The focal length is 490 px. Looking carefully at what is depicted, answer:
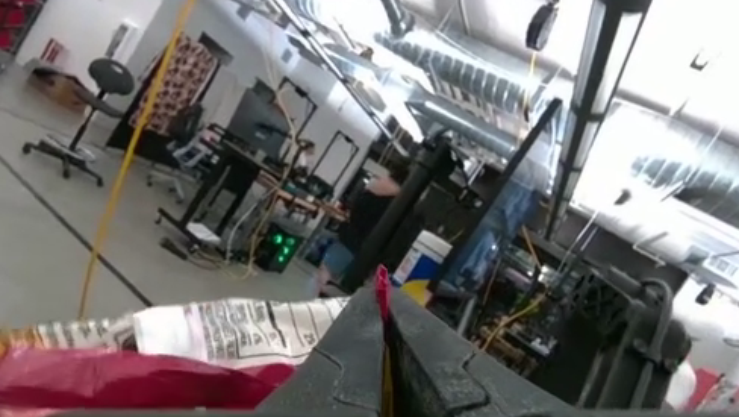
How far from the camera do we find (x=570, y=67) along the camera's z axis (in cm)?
398.5

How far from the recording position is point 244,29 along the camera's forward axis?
575.6 cm

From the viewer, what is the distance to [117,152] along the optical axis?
17.440ft

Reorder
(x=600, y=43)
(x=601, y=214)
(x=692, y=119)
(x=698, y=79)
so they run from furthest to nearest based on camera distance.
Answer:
(x=601, y=214) > (x=692, y=119) > (x=698, y=79) > (x=600, y=43)

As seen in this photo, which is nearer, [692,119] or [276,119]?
[692,119]

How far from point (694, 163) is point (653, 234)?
4.270ft

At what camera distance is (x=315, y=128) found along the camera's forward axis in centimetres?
553.2

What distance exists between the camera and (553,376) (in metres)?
0.491

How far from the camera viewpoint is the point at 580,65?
255.7cm

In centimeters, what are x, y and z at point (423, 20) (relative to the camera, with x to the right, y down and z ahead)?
(47.6, -169.9, 457.3)

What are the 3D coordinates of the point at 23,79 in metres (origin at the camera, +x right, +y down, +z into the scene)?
(-4.023, -1.501, 5.420)

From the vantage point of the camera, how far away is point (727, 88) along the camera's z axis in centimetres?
329.4

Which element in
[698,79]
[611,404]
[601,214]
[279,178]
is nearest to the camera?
[611,404]

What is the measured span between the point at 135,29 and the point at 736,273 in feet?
21.772

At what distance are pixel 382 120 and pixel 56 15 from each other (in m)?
3.903

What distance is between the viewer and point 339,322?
0.085 m

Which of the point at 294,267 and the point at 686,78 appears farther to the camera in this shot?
the point at 294,267

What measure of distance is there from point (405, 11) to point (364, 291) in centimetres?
475.7

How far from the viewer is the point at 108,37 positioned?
5453 millimetres

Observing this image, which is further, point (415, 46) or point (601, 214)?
point (601, 214)

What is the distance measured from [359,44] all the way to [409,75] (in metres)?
0.602

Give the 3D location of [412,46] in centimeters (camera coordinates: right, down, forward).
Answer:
(37.9, -146.5, 455.8)

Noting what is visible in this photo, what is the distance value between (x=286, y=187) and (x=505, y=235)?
3491 mm
